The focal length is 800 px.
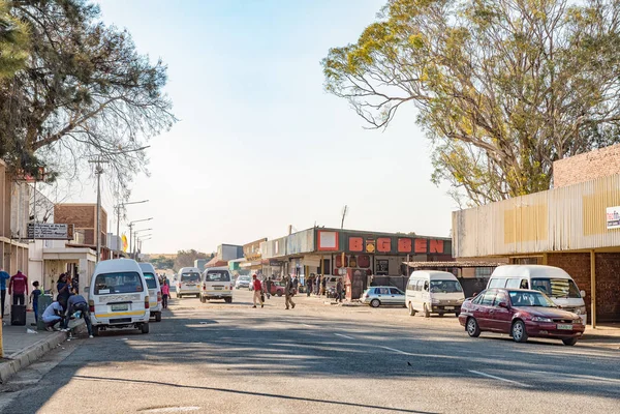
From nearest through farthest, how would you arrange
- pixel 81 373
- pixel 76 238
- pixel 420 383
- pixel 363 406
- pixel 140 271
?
pixel 363 406 → pixel 420 383 → pixel 81 373 → pixel 140 271 → pixel 76 238

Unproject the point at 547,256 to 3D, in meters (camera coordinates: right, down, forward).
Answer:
(9.71, 2.01, 32.66)

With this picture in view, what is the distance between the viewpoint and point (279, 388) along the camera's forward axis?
11594 mm

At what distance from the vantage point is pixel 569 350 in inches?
778

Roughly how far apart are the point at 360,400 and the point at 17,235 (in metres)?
28.0

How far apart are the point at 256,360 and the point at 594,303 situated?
54.9 feet

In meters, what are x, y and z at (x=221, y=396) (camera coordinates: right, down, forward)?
(-1.20, 2.57, 10.80)

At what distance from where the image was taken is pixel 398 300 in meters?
50.2

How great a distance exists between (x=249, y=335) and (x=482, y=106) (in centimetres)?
2391

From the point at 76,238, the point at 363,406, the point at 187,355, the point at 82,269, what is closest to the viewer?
the point at 363,406

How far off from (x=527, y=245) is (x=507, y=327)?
9931mm

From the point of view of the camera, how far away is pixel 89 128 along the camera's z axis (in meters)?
28.8

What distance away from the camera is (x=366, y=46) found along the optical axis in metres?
41.0

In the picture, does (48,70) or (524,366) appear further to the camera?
(48,70)

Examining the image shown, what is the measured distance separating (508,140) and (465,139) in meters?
2.25

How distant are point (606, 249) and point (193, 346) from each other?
16.9 meters

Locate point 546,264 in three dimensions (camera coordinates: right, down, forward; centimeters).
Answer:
(969, 235, 3272)

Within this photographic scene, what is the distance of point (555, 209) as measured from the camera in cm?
2973

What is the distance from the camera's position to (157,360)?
16.0 metres

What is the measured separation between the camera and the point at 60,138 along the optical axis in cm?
2862

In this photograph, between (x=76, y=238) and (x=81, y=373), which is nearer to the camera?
(x=81, y=373)

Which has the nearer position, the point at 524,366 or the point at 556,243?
the point at 524,366

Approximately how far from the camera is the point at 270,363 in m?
14.9
